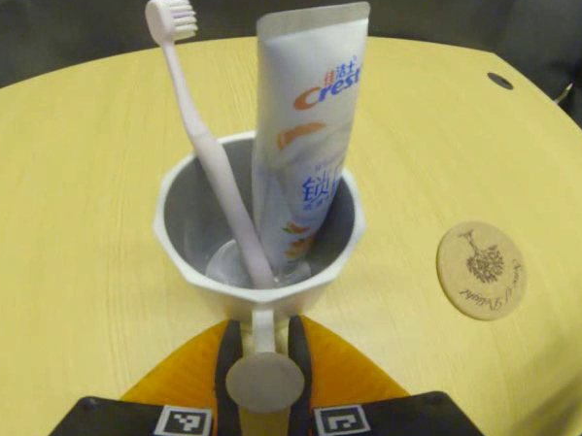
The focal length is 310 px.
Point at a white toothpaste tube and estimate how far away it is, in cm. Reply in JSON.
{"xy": [309, 39], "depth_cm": 7.2}
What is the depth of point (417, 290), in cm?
20.3
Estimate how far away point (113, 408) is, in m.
0.06
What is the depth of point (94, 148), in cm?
28.1
